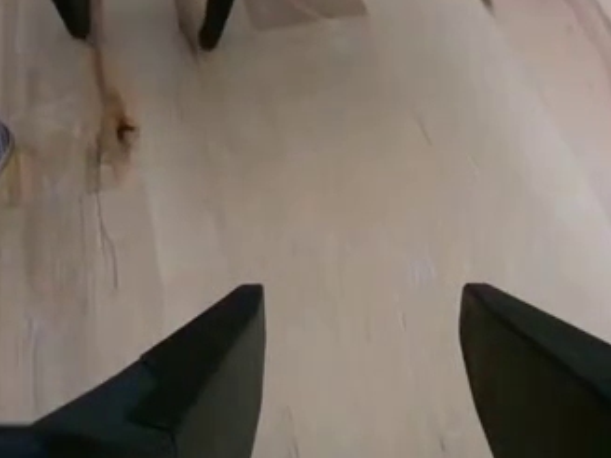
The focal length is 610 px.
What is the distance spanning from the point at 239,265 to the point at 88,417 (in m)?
0.109

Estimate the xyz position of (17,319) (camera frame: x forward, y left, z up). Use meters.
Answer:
(0.159, 0.077, -0.024)

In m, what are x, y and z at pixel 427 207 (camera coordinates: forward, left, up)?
(0.181, -0.036, 0.006)

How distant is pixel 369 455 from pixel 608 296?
0.262 feet

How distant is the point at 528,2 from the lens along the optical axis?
228 mm

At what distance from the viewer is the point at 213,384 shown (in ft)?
0.233

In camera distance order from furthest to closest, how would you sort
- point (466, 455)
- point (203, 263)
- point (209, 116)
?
point (209, 116) → point (203, 263) → point (466, 455)

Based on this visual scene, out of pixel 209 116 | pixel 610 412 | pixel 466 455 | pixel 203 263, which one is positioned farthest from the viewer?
pixel 209 116

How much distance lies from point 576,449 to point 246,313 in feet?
0.153

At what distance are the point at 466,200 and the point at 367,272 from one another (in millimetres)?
40

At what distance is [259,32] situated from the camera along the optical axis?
0.709ft

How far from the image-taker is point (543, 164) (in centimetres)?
19.0

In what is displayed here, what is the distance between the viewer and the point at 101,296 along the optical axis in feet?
0.536

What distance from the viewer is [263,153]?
0.621 ft

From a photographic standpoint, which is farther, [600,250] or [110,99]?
[110,99]

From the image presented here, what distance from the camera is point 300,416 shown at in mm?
150

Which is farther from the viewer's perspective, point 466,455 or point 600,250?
point 600,250

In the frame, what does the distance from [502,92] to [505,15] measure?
0.129 ft

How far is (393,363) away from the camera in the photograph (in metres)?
0.157

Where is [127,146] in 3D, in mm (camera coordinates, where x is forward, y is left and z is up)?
(189, 56, 26)

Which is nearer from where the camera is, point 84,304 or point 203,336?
point 203,336

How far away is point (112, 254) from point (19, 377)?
40 millimetres

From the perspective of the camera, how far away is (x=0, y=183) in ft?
0.593
